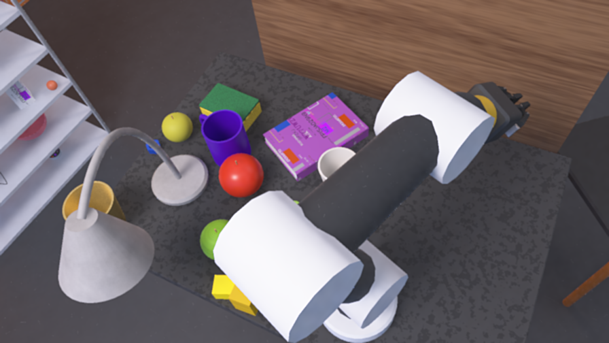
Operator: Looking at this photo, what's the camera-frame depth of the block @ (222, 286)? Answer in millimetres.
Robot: 784mm
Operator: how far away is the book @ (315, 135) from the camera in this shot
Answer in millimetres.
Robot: 931mm
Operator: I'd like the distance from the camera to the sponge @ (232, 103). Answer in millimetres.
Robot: 978mm
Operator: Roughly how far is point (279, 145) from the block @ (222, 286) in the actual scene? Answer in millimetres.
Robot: 289mm
